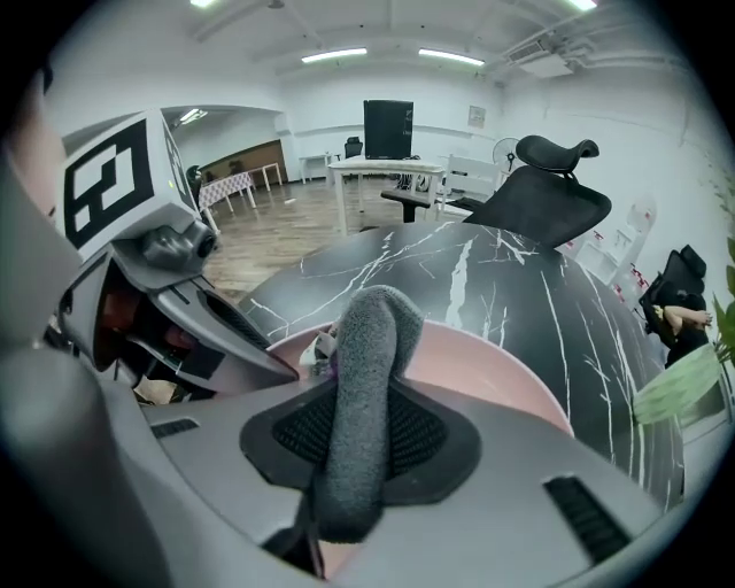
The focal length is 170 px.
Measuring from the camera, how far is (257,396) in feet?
0.204

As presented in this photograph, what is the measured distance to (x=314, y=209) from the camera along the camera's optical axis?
2.670m

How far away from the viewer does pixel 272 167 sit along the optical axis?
420.9cm

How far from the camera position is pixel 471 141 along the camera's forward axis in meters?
3.177

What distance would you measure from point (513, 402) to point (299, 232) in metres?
2.362

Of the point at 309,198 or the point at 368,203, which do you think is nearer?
the point at 368,203

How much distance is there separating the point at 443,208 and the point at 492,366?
1.428 meters

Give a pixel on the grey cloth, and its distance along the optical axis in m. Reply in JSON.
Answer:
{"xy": [371, 334], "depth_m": 0.099}

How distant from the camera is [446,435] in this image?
4.9cm

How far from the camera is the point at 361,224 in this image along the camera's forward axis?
2.178 m

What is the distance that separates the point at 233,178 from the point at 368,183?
2.933 meters

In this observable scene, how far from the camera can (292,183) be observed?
459.3cm

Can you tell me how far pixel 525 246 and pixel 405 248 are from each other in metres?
0.275

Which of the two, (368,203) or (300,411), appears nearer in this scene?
(300,411)

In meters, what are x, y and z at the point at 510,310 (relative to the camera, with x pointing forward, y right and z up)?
(0.172, 0.170, -0.024)

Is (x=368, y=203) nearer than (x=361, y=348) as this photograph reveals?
No

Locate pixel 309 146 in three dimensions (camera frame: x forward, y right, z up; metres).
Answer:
(3.857, -1.630, 4.014)

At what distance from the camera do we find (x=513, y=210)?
49.0cm
